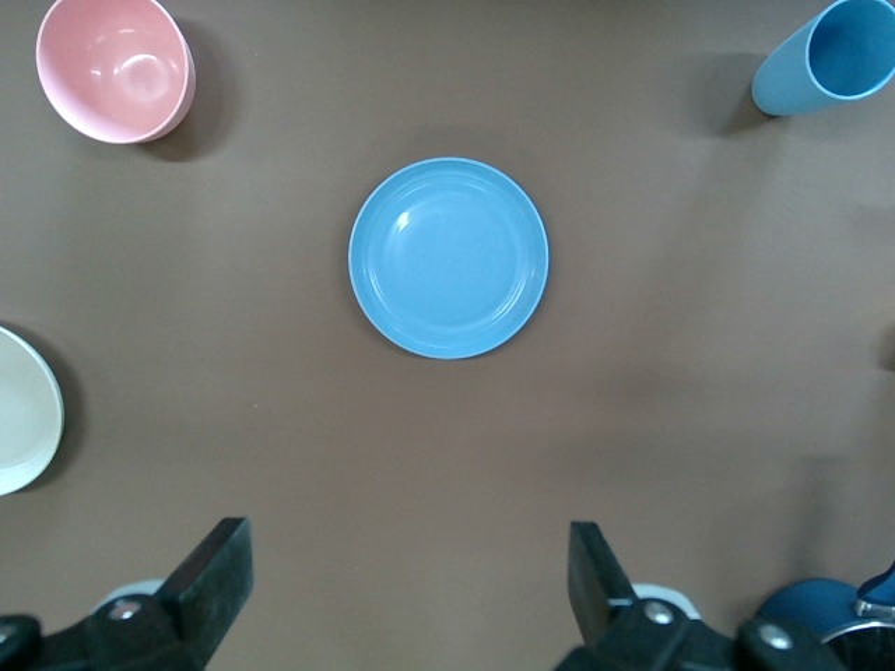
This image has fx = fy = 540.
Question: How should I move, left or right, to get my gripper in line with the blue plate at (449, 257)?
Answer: Looks like right.

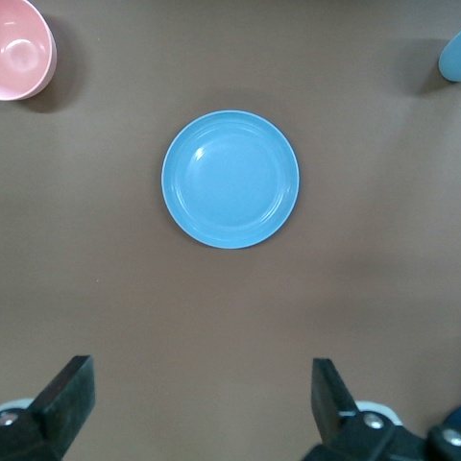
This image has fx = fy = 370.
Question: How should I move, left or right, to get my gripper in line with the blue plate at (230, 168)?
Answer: Looks like right.

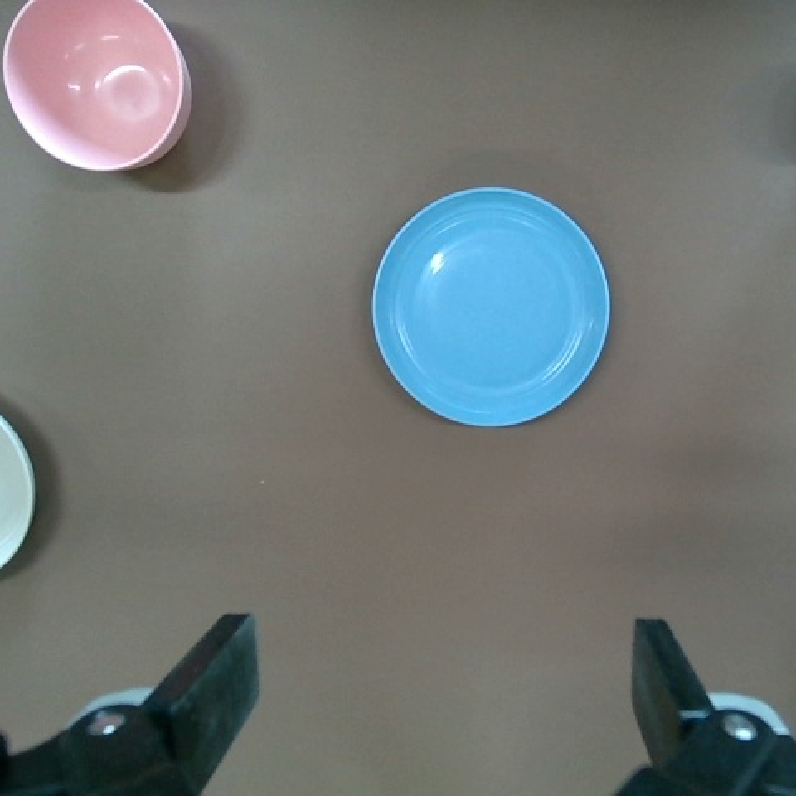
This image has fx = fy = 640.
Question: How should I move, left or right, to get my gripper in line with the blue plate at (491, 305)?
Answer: Looks like right.

